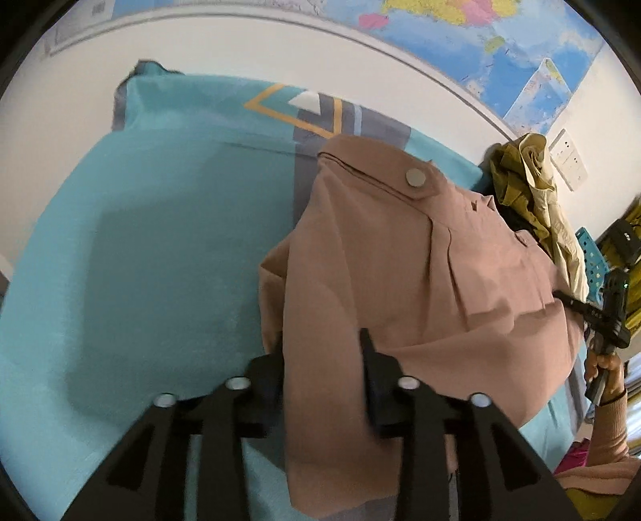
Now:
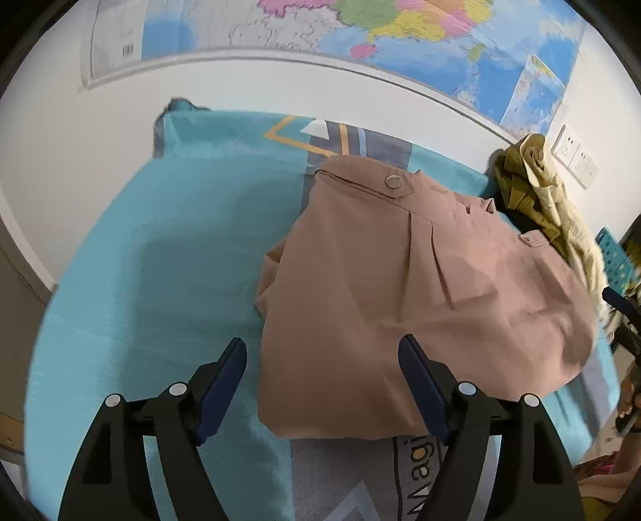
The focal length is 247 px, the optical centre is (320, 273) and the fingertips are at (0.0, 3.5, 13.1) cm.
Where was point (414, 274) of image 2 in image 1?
[436, 295]
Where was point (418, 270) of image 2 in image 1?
[439, 289]
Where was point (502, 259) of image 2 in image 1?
[507, 264]
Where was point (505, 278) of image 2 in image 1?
[511, 286]
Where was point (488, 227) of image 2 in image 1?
[493, 229]
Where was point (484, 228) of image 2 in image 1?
[491, 231]
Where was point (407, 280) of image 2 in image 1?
[428, 302]
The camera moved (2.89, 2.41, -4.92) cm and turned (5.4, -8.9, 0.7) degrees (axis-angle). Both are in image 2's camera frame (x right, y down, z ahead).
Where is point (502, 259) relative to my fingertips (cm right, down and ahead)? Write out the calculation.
Same point in image 1: (507, 264)
Lens distortion: too large to triangulate
Depth ≈ 23.6 cm
Right of the camera ≈ 21.6 cm
Down from the camera ≈ -1.6 cm
Offset = (right, down, depth) - fingertips = (21.6, -1.6, 23.6) - (0.0, 3.5, 13.1) = (21.6, -5.1, 10.5) cm
Between the fingers? no
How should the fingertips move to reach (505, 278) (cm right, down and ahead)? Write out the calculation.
Same point in image 1: (511, 286)
Lens distortion: too large to triangulate
Depth ≈ 21.9 cm
Right of the camera ≈ 20.6 cm
Down from the camera ≈ 0.6 cm
Offset = (right, down, depth) - fingertips = (20.6, 0.6, 21.9) - (0.0, 3.5, 13.1) = (20.6, -2.9, 8.8) cm
Between the fingers? no
